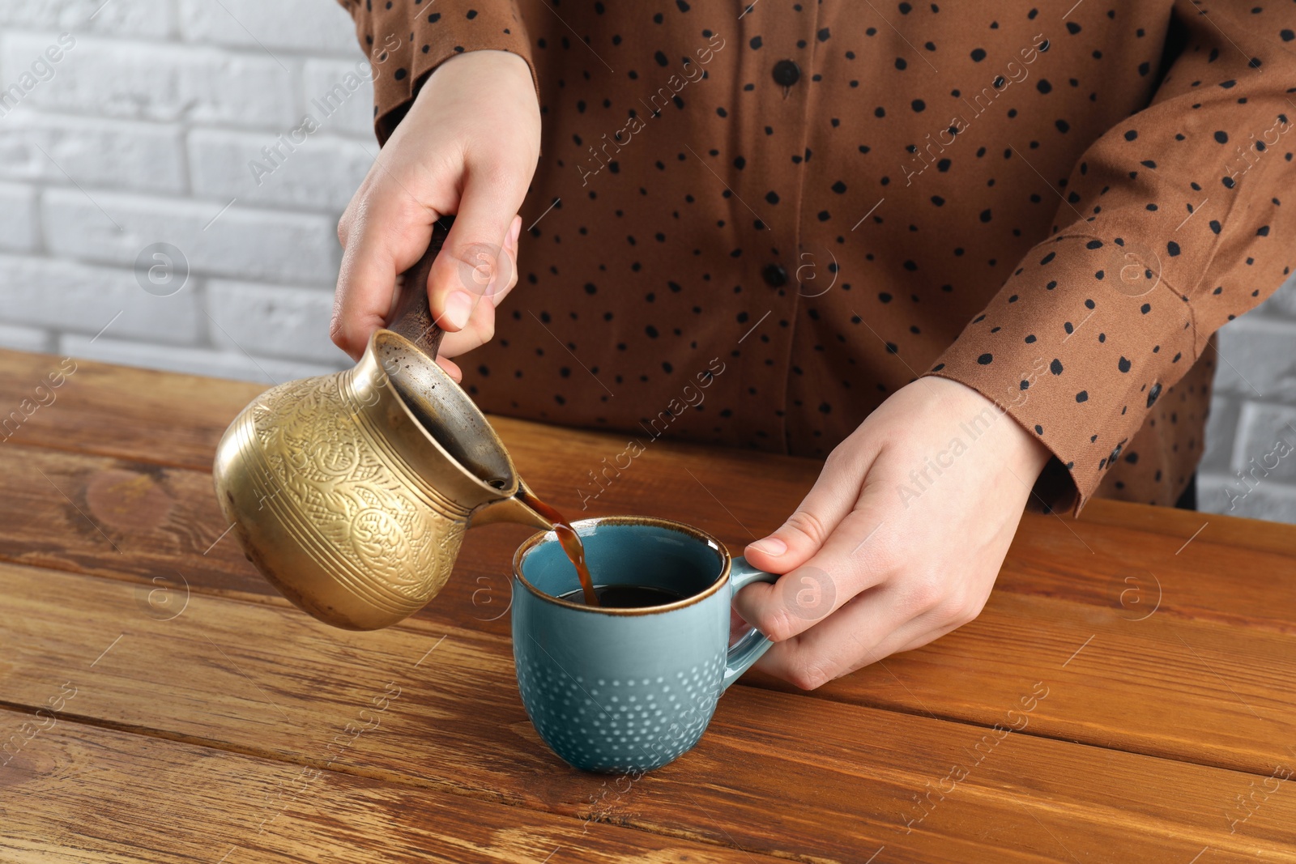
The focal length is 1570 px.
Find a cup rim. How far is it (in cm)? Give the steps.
Location: (628, 521)
Edge pixels: (513, 565), (731, 563)
Size in the image = sqrt((731 - 513)^2 + (565 - 563)^2) = 218 px
Actual size ≈ 8.5 cm
Distance from the camera = focal length * actual size / size in the image = 1570 * 8.5 / 218 = 61.2 cm
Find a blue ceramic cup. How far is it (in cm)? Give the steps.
Location: (628, 650)
Edge pixels: (568, 762), (684, 526)
Size in the image = sqrt((684 - 568)^2 + (762 - 526)^2) = 263 px
Actual size ≈ 9.8 cm
Distance from the camera = focal length * actual size / size in the image = 1570 * 9.8 / 263 = 58.5 cm
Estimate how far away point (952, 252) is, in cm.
85.1
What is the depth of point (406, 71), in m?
0.796
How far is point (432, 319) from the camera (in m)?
0.654
